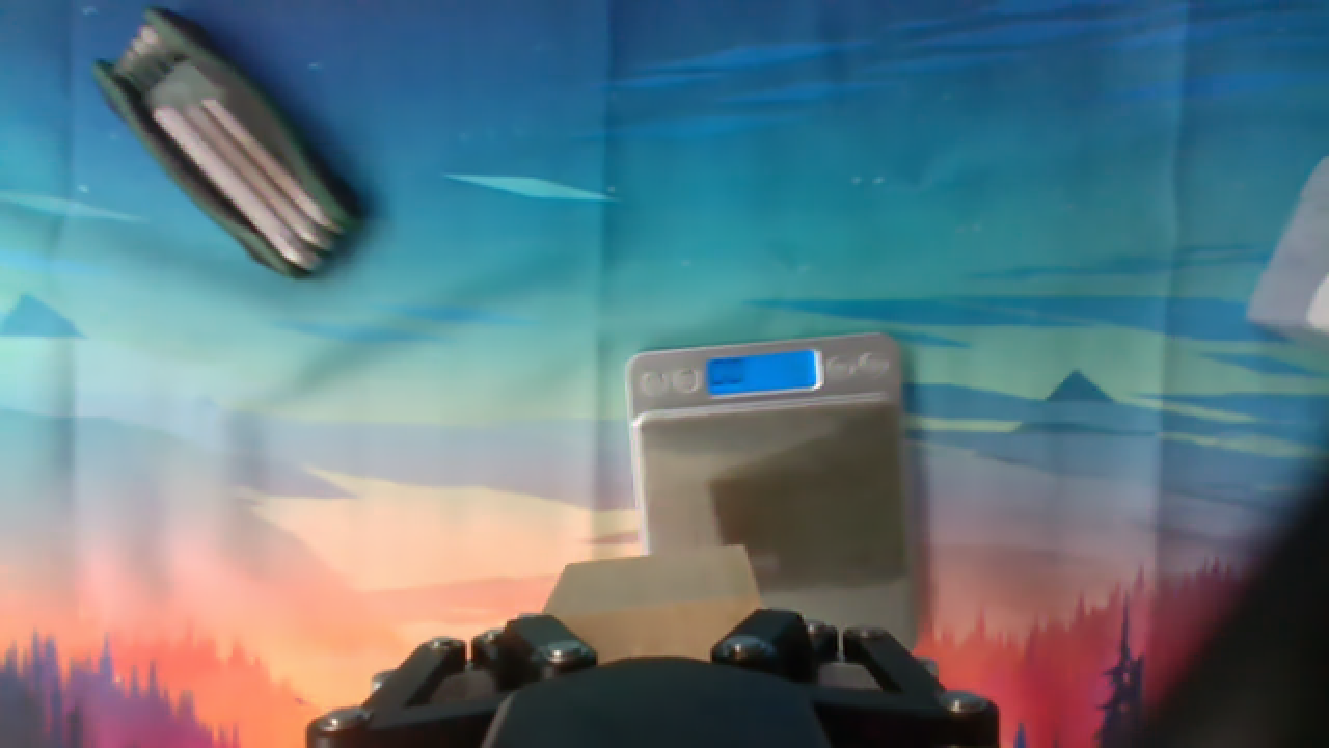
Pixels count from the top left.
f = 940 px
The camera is 369 mm above the table.
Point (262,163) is 16 mm above the table.
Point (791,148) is 0 mm above the table.
